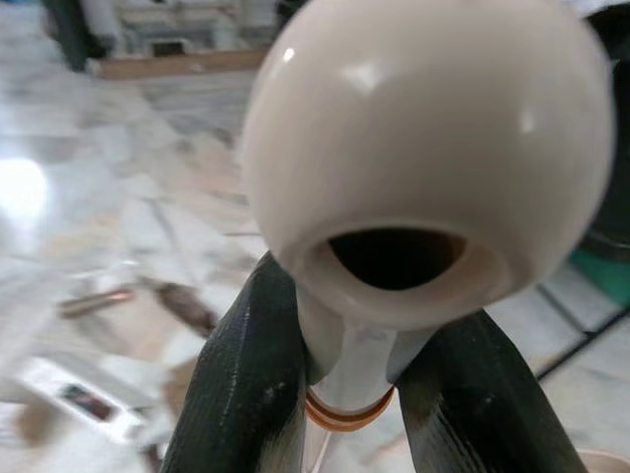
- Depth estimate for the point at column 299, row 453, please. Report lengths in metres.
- 0.064 metres
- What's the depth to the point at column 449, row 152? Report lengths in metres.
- 0.046 metres
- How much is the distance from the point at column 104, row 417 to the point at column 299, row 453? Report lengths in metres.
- 0.875 metres
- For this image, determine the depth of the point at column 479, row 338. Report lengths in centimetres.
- 6.4 centimetres
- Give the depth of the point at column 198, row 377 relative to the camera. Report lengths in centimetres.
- 6.0 centimetres
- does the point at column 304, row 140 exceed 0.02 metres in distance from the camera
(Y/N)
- Y
